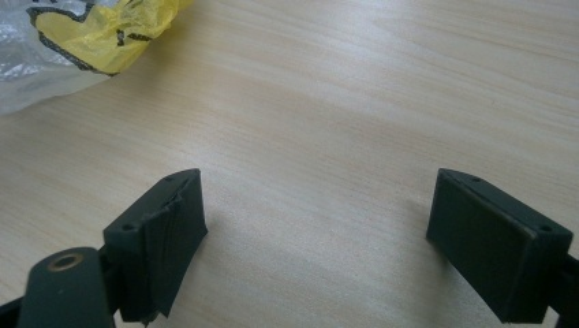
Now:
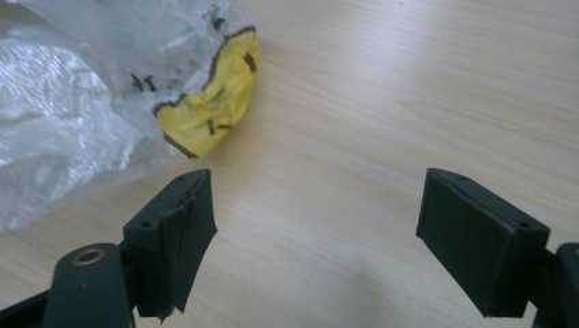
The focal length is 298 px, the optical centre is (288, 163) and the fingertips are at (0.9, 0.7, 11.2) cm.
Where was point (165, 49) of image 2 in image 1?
out of view
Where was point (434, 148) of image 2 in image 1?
[414, 68]
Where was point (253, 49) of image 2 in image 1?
out of view
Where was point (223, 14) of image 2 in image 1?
out of view
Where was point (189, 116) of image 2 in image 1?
[95, 29]
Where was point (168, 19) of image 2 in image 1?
out of view
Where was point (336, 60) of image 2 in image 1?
out of view
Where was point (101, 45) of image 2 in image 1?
out of view
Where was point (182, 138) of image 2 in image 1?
[80, 51]
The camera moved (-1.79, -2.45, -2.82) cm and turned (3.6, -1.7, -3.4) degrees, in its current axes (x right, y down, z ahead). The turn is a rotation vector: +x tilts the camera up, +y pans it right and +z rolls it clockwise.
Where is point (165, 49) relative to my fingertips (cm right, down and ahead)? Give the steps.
In image 1: out of view, so can't triangulate
Depth by eye ≈ 16.8 cm
Right of the camera = (x − centre x) × depth ÷ focal length = (165 − 288) × 16.8 ÷ 298 = -6.9 cm
Down from the camera = (y − centre y) × depth ÷ focal length = (49 − 163) × 16.8 ÷ 298 = -6.4 cm
From the fingertips = (right, down, depth) − fingertips = (-6.9, -6.4, 16.8) − (0.9, 0.7, 11.2) = (-7.8, -7.1, 5.6) cm
Between the fingers? no
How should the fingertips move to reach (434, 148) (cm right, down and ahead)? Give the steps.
In image 1: (414, 68)
Lens distortion: small
With the camera's turn undone = (414, 68) rotated by (-3.6, 1.7, 3.4) degrees = (427, 95)
Parallax in y = 95 − 148 = -53 px
Pixels from centre = 95 − 163 = -68 px
Depth = (focal length × move down − pixels from centre × move ahead) ÷ parallax = (298 × (-2.45) − (-68) × (-2.82)) ÷ (-53) = (-730.1 − 191.76) ÷ (-53) = -921.86 ÷ (-53) = 17.4 cm
Right of the camera = (x − centre x) × depth ÷ focal length = (434 − 288) × 17.4 ÷ 298 = 8.5 cm
Down from the camera = (y − centre y) × depth ÷ focal length = (148 − 163) × 17.4 ÷ 298 = -0.9 cm
From the fingertips = (right, down, depth) − fingertips = (8.5, -0.9, 17.4) − (0.9, 0.7, 11.2) = (7.6, -1.6, 6.2) cm
Between the fingers? no
